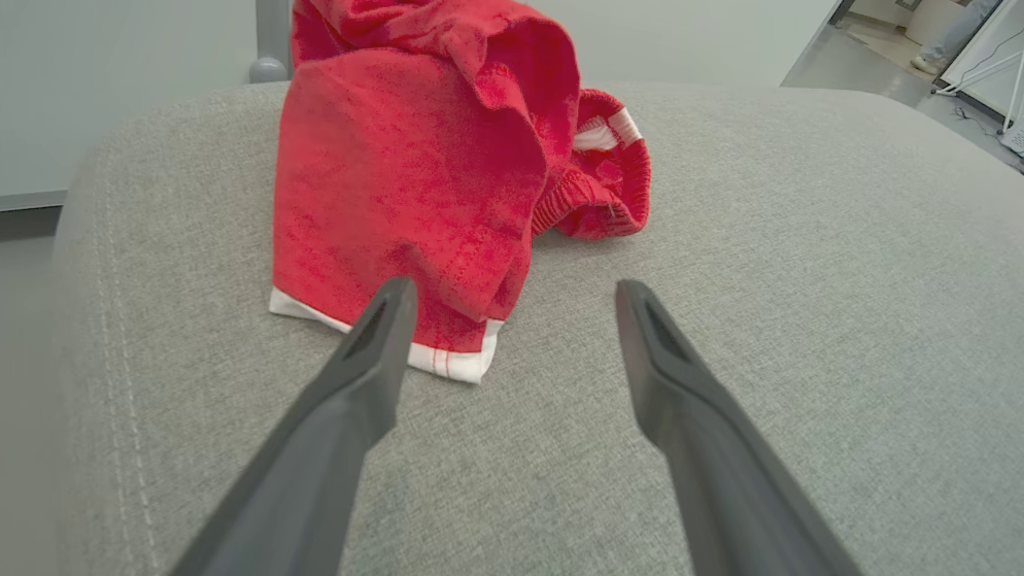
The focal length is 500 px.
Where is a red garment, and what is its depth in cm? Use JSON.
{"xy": [452, 153], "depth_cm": 17.0}
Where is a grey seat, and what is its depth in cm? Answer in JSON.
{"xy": [915, 315], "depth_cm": 28.6}
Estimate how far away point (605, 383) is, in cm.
19.5
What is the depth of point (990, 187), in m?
0.495
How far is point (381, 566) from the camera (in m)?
0.143
